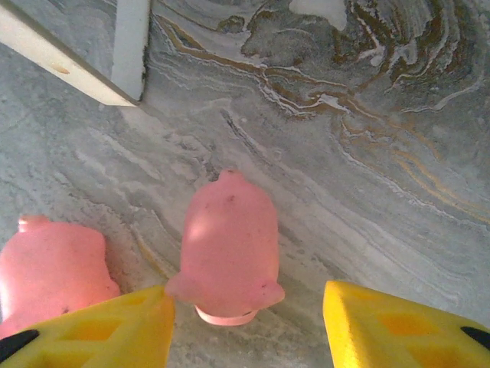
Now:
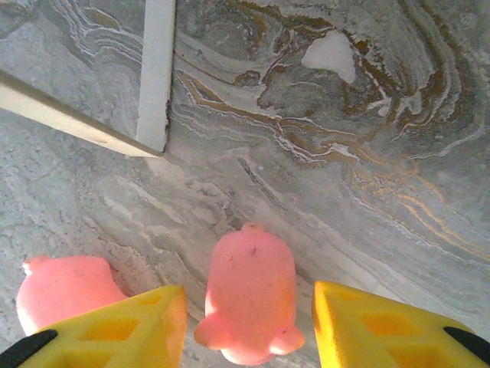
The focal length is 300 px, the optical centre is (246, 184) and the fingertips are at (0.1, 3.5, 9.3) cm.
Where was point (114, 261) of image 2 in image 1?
[86, 219]
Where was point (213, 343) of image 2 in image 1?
[187, 298]
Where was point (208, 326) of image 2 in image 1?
[181, 281]
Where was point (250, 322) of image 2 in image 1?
[227, 276]
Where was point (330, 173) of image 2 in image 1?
[318, 126]
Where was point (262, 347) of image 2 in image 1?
[239, 302]
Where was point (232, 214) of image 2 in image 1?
[213, 169]
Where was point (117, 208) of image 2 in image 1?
[90, 163]
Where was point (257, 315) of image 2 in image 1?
[234, 268]
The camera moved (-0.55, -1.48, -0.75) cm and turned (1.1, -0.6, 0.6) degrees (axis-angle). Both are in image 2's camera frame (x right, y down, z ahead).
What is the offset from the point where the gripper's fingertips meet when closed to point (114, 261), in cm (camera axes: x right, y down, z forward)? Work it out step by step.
Match in image 1: (86, 219)
Lens distortion: small
Corrected for the turn = (86, 219) rotated by (-1.1, 0.6, -0.6) degrees = (90, 226)
Shift in y = 226 - 261 = -35 px
Pixels from centre = 226 - 184 = 42 px
Depth = (focal length * move down - pixels from centre * move ahead) / shift = (300 * (-1.48) - 42 * (-0.75)) / (-35) = (-444 - (-31.5)) / (-35) = -412.5 / (-35) = 11.8 cm
Right of the camera = (x - centre x) * depth / focal length = (114 - 246) * 11.8 / 300 = -5.2 cm
Down from the camera = (y - centre y) * depth / focal length = (261 - 184) * 11.8 / 300 = 3.0 cm
From the fingertips = (right, down, depth) - fingertips = (-5.2, 3.0, 11.8) - (0.1, 3.5, 9.3) = (-5.3, -0.5, 2.5) cm
Between the fingers? no
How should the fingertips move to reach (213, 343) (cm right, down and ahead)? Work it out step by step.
Match in image 1: (187, 298)
Lens distortion: small
Corrected for the turn = (187, 298) rotated by (-1.1, 0.6, -0.6) degrees = (191, 305)
Shift in y = 305 - 343 = -38 px
Pixels from centre = 305 - 184 = 121 px
Depth = (focal length * move down - pixels from centre * move ahead) / shift = (300 * (-1.48) - 121 * (-0.75)) / (-38) = (-444 - (-90.75)) / (-38) = -353.25 / (-38) = 9.3 cm
Right of the camera = (x - centre x) * depth / focal length = (213 - 246) * 9.3 / 300 = -1.0 cm
Down from the camera = (y - centre y) * depth / focal length = (343 - 184) * 9.3 / 300 = 4.9 cm
From the fingertips = (right, down, depth) - fingertips = (-1.0, 4.9, 9.3) - (0.1, 3.5, 9.3) = (-1.1, 1.4, 0.0) cm
Between the fingers? maybe
